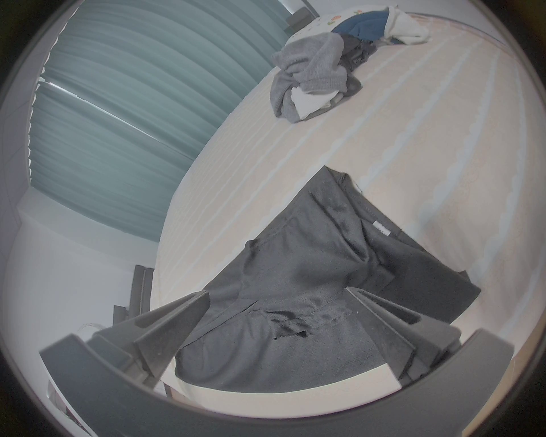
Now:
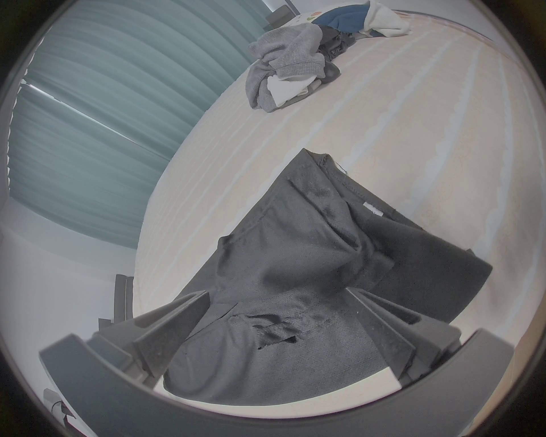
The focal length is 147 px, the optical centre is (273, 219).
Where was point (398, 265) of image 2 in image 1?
[398, 279]
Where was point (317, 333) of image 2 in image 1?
[324, 330]
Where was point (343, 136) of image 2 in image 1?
[361, 155]
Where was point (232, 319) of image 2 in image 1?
[252, 314]
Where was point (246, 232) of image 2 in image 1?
[269, 238]
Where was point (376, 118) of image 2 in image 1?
[393, 138]
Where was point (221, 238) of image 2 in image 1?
[248, 241]
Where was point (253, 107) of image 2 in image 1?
[277, 116]
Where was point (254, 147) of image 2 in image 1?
[278, 158]
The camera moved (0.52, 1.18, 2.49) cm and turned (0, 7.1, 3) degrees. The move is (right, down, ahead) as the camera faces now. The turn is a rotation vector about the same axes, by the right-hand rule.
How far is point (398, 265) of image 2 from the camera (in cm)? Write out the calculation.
In image 1: (398, 279)
Lens distortion: too large to triangulate
Depth ≈ 8.7 cm
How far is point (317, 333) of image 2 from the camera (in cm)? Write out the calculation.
In image 1: (324, 330)
Lens distortion: too large to triangulate
Depth ≈ 10.1 cm
